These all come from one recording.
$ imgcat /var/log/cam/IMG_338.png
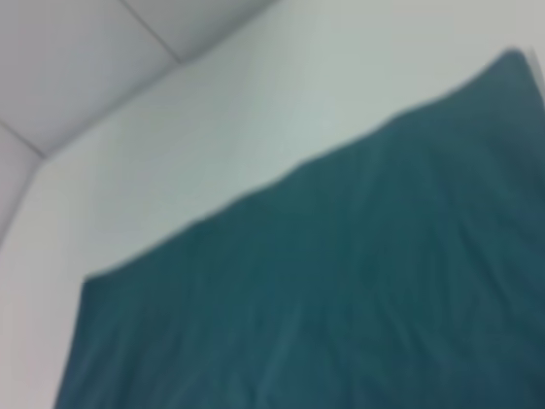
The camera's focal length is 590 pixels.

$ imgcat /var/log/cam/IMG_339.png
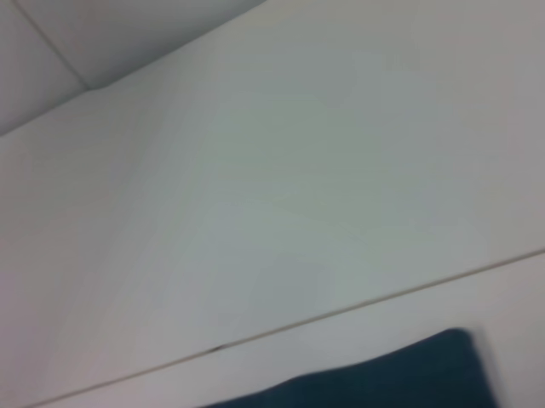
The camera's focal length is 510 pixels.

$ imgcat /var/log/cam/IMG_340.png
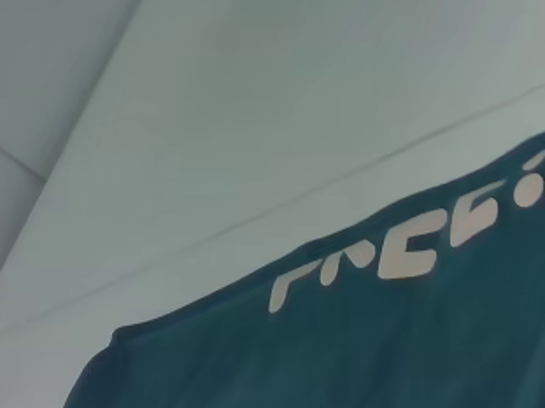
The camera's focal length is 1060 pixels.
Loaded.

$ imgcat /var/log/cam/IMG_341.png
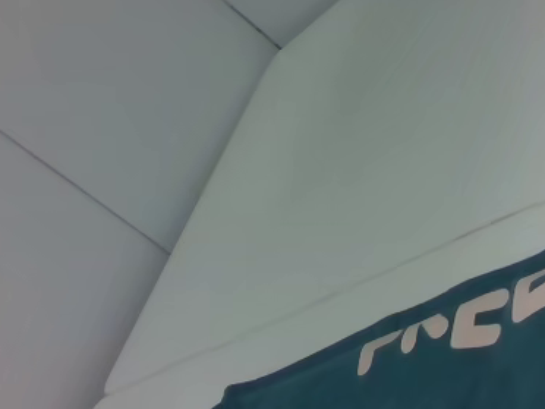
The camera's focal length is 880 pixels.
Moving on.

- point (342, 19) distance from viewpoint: 44.6 inches.
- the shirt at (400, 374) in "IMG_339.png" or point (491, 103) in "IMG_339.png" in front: The shirt at (400, 374) in "IMG_339.png".
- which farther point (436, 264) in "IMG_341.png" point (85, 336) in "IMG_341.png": Point (85, 336) in "IMG_341.png".
